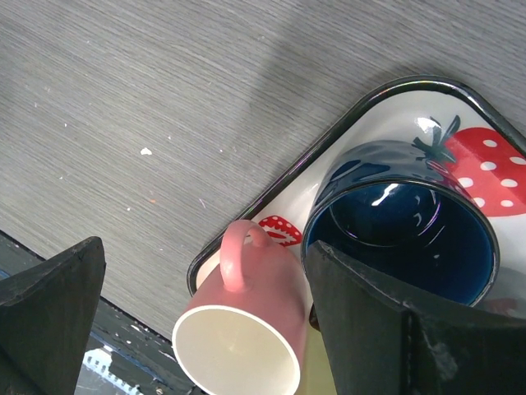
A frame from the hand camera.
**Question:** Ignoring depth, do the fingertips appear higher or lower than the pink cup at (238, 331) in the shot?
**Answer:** higher

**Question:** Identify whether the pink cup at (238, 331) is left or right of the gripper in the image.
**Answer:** right

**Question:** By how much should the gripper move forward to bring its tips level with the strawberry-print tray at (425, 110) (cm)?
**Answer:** around 9.9 cm

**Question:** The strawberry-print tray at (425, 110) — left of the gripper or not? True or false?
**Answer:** false

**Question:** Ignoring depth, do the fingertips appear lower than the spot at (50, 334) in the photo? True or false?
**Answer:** false

